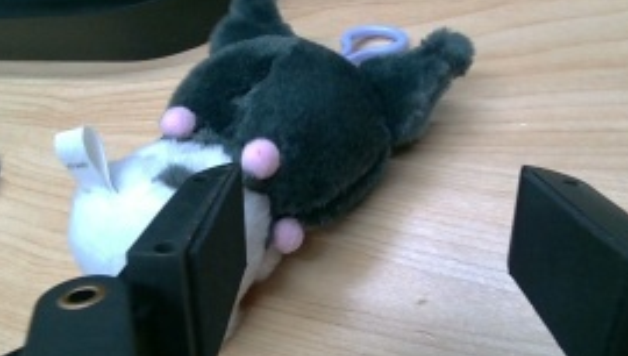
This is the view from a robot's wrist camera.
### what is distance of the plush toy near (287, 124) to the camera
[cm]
Estimated at 12.7 centimetres.

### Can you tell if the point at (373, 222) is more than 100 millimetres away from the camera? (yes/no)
yes

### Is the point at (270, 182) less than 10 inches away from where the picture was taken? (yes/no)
yes

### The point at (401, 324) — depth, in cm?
14.0 centimetres.

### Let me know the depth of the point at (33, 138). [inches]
9.8 inches.

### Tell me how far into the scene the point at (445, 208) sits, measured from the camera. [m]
I'd estimate 0.158 metres.

